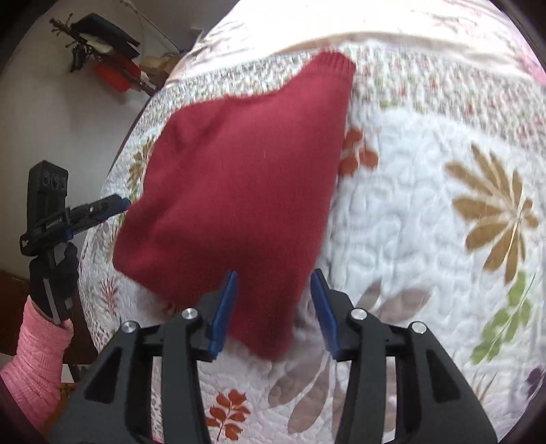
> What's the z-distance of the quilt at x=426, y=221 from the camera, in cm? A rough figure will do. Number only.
14
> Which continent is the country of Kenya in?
Kenya is in Africa.
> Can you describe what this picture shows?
A dark red garment lies on white bedding with a leaf and flower print, with black gripper jaws in front and another black gripper near an arm in a pink sleeve at the left.
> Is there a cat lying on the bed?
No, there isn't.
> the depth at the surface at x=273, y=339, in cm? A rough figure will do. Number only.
15
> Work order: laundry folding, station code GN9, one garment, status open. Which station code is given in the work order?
The station code is GN9.
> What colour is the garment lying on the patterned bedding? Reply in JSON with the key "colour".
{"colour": "dark red"}
